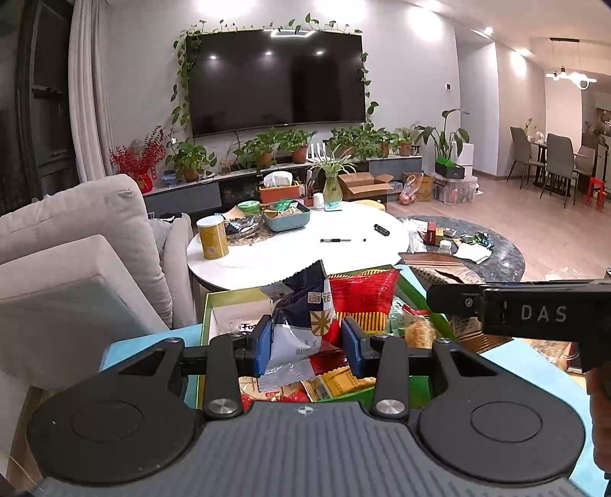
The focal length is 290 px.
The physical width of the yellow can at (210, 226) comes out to 79mm.
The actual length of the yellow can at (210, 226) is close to 129mm.
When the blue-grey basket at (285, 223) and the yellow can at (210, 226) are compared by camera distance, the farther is the blue-grey basket.
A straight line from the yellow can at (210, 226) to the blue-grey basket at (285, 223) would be 277mm long.
